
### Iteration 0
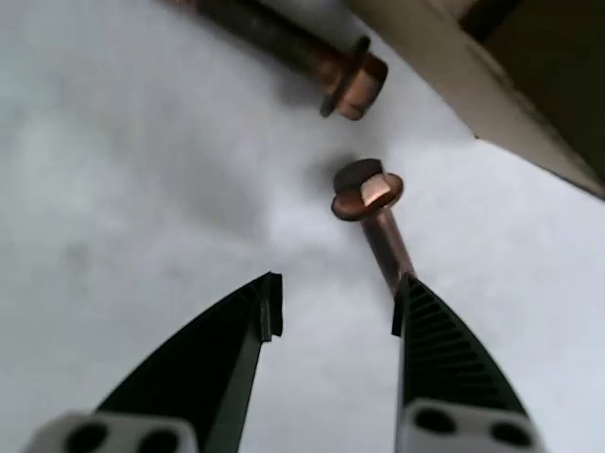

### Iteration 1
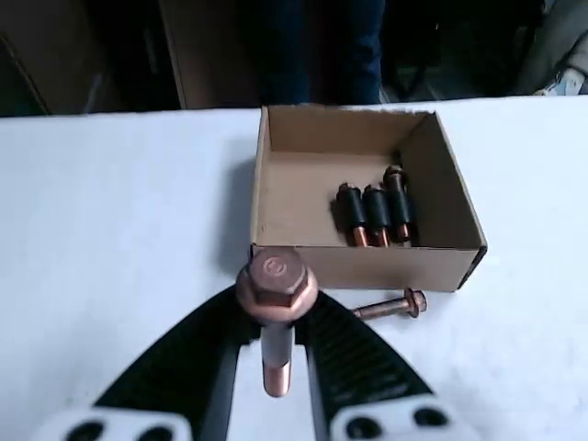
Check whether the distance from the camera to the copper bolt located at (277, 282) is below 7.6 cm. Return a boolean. false
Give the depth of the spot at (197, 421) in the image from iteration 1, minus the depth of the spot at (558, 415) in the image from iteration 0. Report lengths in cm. -10 cm
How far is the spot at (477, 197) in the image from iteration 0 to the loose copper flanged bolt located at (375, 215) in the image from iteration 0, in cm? approx. 4 cm
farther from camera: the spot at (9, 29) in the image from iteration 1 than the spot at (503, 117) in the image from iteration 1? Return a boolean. true
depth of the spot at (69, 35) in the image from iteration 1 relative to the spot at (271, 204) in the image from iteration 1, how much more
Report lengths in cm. approx. 70 cm
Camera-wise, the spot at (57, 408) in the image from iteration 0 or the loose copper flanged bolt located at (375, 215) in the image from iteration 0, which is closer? the loose copper flanged bolt located at (375, 215) in the image from iteration 0
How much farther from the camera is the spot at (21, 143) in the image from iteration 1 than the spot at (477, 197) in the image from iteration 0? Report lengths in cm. 26 cm
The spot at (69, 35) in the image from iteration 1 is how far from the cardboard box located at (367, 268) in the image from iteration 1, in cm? approx. 110 cm
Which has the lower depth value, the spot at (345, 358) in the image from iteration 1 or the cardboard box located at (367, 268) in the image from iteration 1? the spot at (345, 358) in the image from iteration 1
